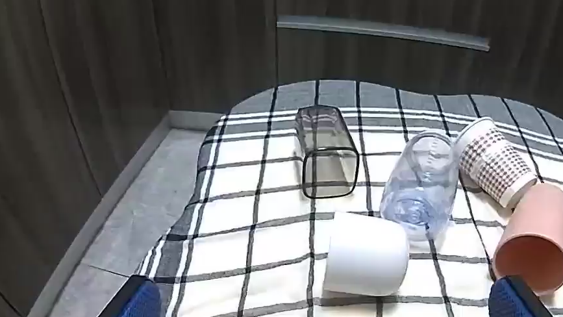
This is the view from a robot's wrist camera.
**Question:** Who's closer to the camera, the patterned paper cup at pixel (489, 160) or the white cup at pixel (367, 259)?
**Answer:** The white cup.

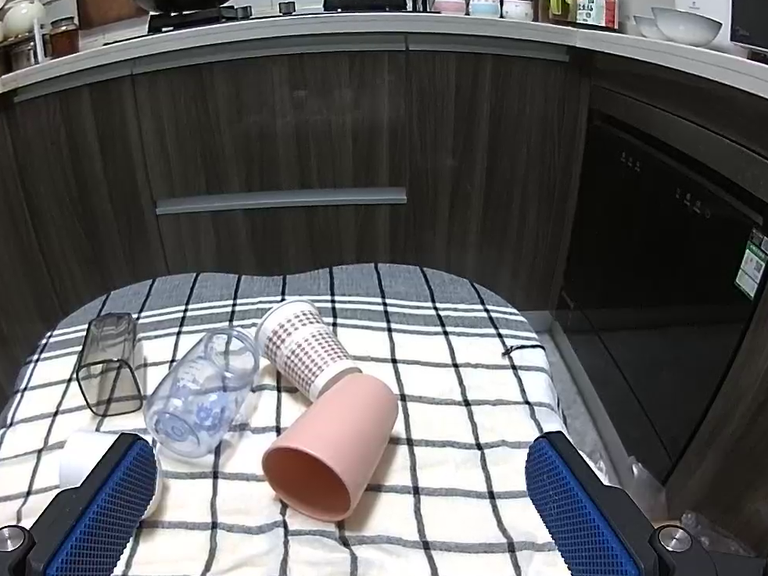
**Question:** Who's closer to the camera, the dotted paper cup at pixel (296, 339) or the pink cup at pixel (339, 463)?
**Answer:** The pink cup.

